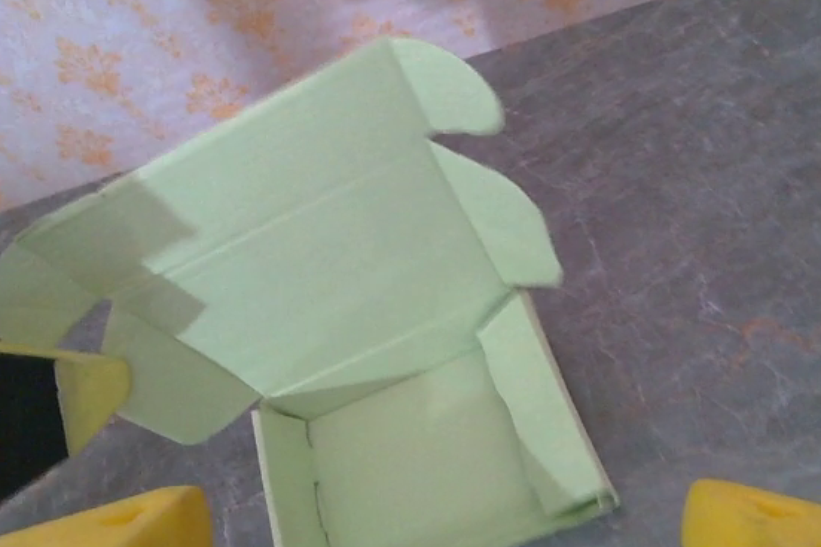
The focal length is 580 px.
> With depth held fixed, what translation aligns the gripper with the wallpaper at pixel (185,28) in cm?
19 centimetres to the left, 6 centimetres up
> How far forward until the jaws are level with the wallpaper at pixel (185,28) in cm?
around 40 centimetres
> Tell the distance of the fingers tips to the paper box at pixel (393,491). Measure in cm.
around 22 centimetres
